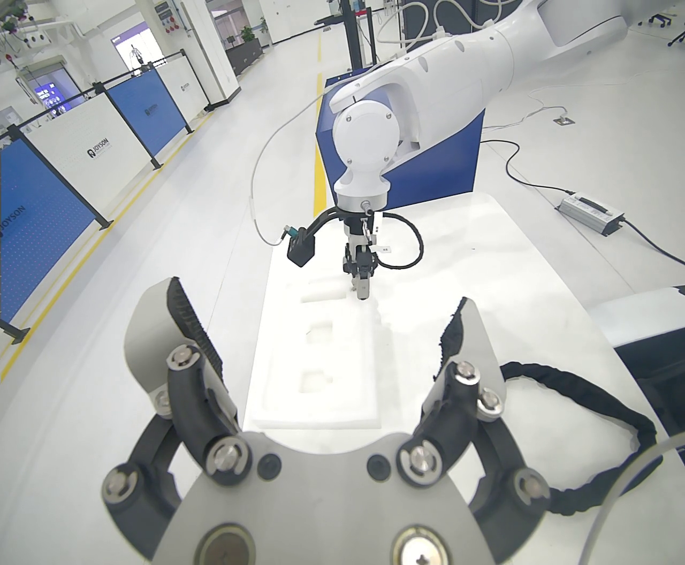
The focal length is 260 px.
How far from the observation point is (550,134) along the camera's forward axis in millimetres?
1794

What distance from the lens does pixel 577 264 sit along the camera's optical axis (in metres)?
1.11

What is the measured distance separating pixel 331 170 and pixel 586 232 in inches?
54.00

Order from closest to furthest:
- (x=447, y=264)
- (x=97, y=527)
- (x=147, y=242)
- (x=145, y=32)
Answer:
(x=447, y=264) → (x=97, y=527) → (x=147, y=242) → (x=145, y=32)

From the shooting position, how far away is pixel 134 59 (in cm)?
409.1

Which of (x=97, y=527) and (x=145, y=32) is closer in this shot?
(x=97, y=527)

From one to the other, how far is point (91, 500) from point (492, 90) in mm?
1737

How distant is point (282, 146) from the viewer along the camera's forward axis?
2907 millimetres

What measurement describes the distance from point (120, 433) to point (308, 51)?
24.796 feet

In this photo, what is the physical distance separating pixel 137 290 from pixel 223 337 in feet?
3.26

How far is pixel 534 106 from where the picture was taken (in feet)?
6.98

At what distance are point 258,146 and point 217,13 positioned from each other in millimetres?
5108

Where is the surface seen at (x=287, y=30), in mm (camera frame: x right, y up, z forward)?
(-969, 6138, 5768)

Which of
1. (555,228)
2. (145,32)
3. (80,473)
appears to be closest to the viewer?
(80,473)

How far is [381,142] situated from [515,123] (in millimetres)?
2552

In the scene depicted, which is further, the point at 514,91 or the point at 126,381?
the point at 514,91

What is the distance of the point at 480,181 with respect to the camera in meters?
1.65

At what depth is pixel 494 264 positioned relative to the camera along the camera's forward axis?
509 millimetres

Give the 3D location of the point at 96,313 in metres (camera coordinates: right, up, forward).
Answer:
(-1.671, -0.193, 1.767)

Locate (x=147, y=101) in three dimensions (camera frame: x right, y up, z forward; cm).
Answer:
(-274.0, 282.4, 366.4)

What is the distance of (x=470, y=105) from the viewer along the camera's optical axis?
293mm

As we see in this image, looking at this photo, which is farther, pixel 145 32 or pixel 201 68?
pixel 201 68

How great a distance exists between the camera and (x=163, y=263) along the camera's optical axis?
1.97m
